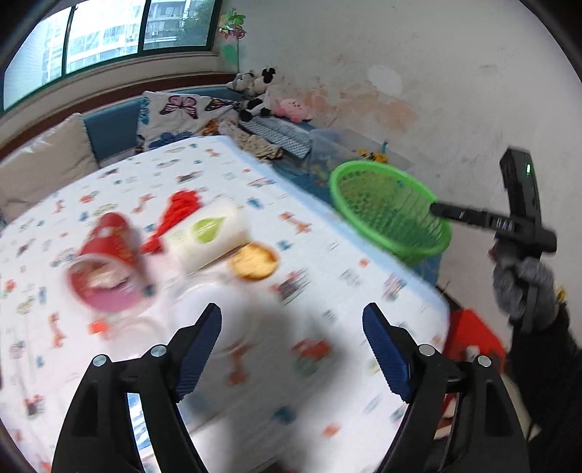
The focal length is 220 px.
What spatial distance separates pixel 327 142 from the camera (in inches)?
33.07

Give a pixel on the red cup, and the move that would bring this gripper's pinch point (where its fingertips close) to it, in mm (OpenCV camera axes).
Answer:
[106,269], offset (-189, -13, 42)

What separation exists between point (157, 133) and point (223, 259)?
100.9 cm

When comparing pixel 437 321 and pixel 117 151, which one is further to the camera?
pixel 117 151

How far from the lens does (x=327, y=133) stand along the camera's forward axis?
3.163ft

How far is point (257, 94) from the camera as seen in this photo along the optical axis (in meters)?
1.139

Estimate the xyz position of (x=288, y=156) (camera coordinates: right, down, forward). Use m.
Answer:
(-0.011, -0.485, 1.129)

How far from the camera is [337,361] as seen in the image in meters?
0.203

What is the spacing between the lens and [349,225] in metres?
0.355

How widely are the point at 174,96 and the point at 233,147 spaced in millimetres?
774

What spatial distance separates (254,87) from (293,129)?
431 mm

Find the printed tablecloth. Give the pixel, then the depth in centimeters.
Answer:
(327, 262), 29.5 centimeters

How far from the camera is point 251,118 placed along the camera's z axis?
1180 mm

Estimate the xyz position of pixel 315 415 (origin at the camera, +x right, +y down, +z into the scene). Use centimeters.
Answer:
(2.3, 15.2, 16.1)

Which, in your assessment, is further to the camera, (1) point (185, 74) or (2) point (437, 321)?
(1) point (185, 74)

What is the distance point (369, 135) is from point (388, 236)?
0.695m

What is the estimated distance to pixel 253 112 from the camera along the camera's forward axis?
115.2cm

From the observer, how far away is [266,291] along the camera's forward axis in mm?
247
